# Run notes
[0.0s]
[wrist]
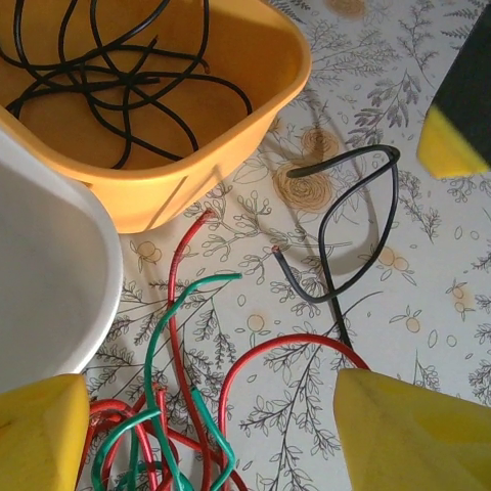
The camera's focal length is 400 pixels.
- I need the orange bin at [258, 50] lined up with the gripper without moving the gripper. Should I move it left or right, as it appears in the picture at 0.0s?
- Left
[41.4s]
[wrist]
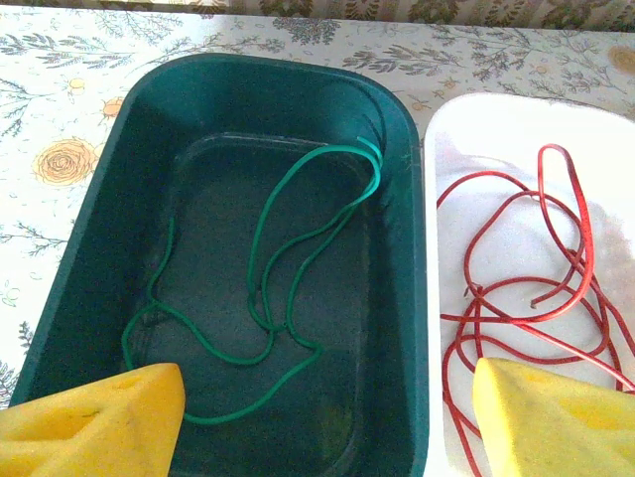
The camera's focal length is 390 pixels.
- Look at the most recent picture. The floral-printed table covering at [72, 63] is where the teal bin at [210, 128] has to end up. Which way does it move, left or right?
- Left
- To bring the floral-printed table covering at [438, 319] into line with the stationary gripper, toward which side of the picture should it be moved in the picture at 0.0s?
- Left
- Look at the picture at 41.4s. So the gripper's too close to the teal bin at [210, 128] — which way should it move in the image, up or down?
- Down
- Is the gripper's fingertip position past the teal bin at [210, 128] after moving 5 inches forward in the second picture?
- Nope
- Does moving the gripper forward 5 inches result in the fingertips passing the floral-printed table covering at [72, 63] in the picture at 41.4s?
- Nope
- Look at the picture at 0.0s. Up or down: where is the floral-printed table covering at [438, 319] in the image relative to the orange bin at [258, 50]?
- Down
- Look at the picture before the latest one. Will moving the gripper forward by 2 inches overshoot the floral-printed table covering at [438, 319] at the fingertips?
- Nope
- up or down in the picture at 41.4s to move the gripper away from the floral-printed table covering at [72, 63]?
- Down
